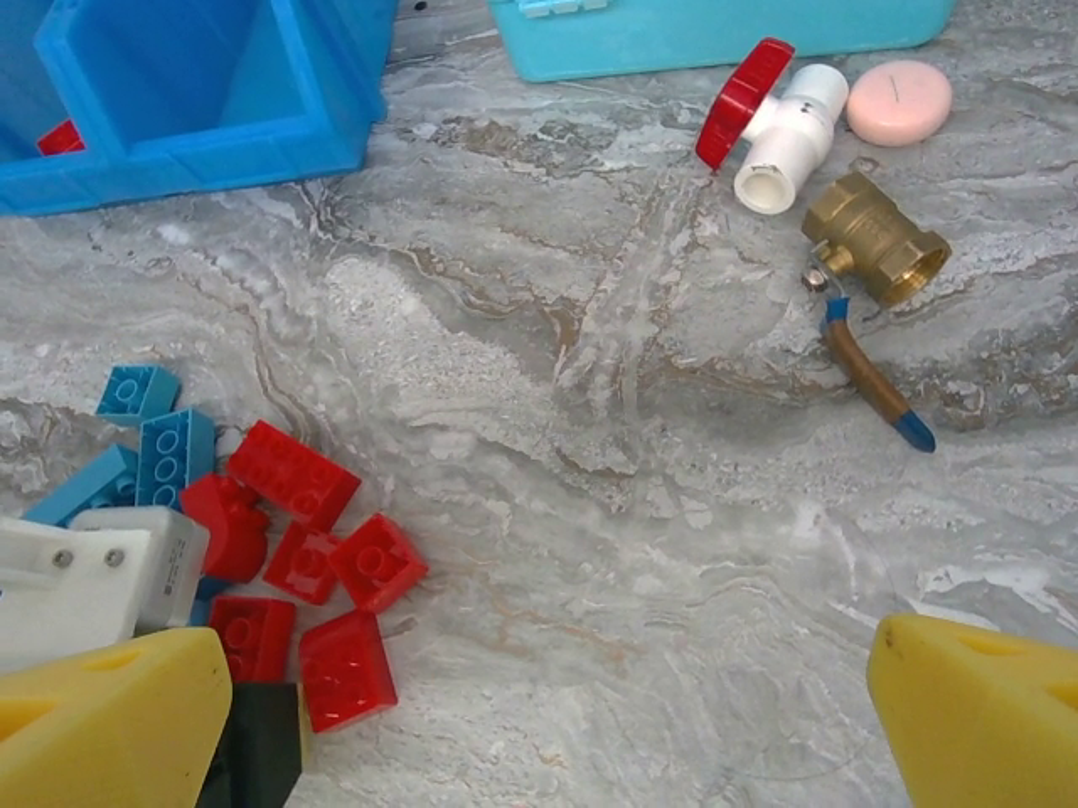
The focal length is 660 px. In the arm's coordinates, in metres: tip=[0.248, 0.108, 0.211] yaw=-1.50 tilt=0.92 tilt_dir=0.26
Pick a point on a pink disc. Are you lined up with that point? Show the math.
Pink disc: pixel (900, 101)
Spot straight below the gripper: (669, 699)
Gap right in the picture ≈ 0.146 m
Gap up in the picture ≈ 0.272 m
Picture right, in the arm's axes = (cos(yaw), sin(yaw)) = (cos(-1.50), sin(-1.50)) = (0.071, -0.997)
Picture up, in the arm's axes = (-sin(yaw), cos(yaw)) = (0.997, 0.071)
Move = gap right * picture right + gap up * picture up = 0.146 * (0.071, -0.997) + 0.272 * (0.997, 0.071) = (0.282, -0.126) m
New position = tip + move = (0.248, 0.108) + (0.282, -0.126) = (0.530, -0.018) m
Distance to move = sqrt(0.282^2 + (-0.126)^2) = 0.309 m
Lined up (within 0.02 m)? 0.309 >= 0.02, so no
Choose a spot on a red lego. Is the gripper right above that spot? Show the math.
Red lego: pixel (349, 689)
Spot straight below the gripper: (669, 699)
Gap right in the picture ≈ -0.132 m
Gap up in the picture ≈ 0.006 m
Picture right, in the arm's axes = (cos(yaw), sin(yaw)) = (cos(-1.50), sin(-1.50)) = (0.071, -0.997)
Picture up, in the arm's axes = (-sin(yaw), cos(yaw)) = (0.997, 0.071)
Move = gap right * picture right + gap up * picture up = -0.132 * (0.071, -0.997) + 0.006 * (0.997, 0.071) = (-0.003, 0.132) m
New position = tip + move = (0.248, 0.108) + (-0.003, 0.132) = (0.245, 0.240) m
Distance to move = sqrt((-0.003)^2 + 0.132^2) = 0.132 m
Lined up (within 0.02 m)? 0.132 >= 0.02, so no
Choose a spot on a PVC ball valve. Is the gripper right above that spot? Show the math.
PVC ball valve: pixel (787, 130)
Spot straight below the gripper: (669, 699)
Gap right in the picture ≈ 0.086 m
Gap up in the picture ≈ 0.249 m
Picture right, in the arm's axes = (cos(yaw), sin(yaw)) = (cos(-1.50), sin(-1.50)) = (0.071, -0.997)
Picture up, in the arm's axes = (-sin(yaw), cos(yaw)) = (0.997, 0.071)
Move = gap right * picture right + gap up * picture up = 0.086 * (0.071, -0.997) + 0.249 * (0.997, 0.071) = (0.254, -0.068) m
New position = tip + move = (0.248, 0.108) + (0.254, -0.068) = (0.502, 0.040) m
Distance to move = sqrt(0.254^2 + (-0.068)^2) = 0.263 m
Lined up (within 0.02 m)? 0.263 >= 0.02, so no
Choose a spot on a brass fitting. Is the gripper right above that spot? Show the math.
Brass fitting: pixel (863, 236)
Spot straight below the gripper: (669, 699)
Gap right in the picture ≈ 0.107 m
Gap up in the picture ≈ 0.185 m
Picture right, in the arm's axes = (cos(yaw), sin(yaw)) = (cos(-1.50), sin(-1.50)) = (0.071, -0.997)
Picture up, in the arm's axes = (-sin(yaw), cos(yaw)) = (0.997, 0.071)
Move = gap right * picture right + gap up * picture up = 0.107 * (0.071, -0.997) + 0.185 * (0.997, 0.071) = (0.192, -0.094) m
New position = tip + move = (0.248, 0.108) + (0.192, -0.094) = (0.440, 0.014) m
Distance to move = sqrt(0.192^2 + (-0.094)^2) = 0.214 m
Lined up (within 0.02 m)? 0.214 >= 0.02, so no
